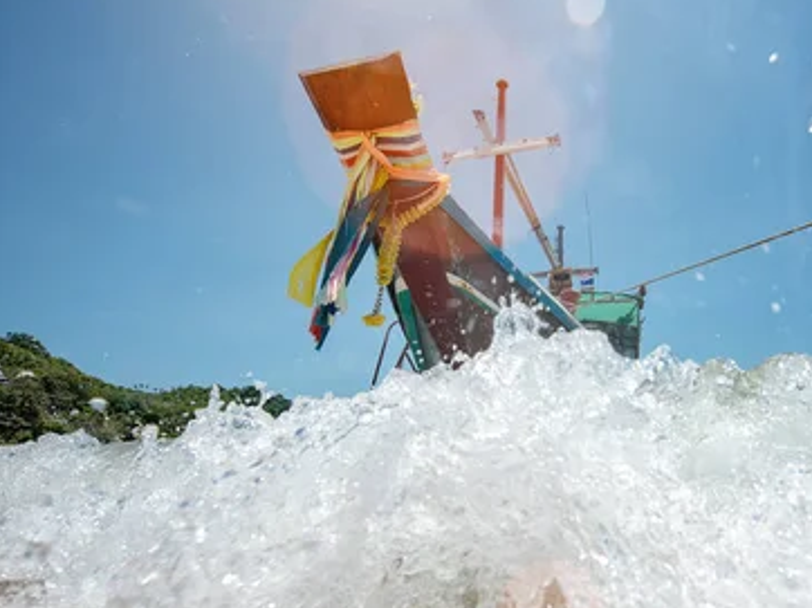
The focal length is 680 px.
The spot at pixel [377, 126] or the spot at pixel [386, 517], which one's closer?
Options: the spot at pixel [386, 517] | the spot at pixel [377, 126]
the spot at pixel [386, 517]
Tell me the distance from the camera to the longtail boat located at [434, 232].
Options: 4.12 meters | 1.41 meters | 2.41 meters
4.12 meters
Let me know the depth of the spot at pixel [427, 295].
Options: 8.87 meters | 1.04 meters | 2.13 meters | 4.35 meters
4.35 meters
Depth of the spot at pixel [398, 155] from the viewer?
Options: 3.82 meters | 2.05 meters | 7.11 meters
3.82 meters
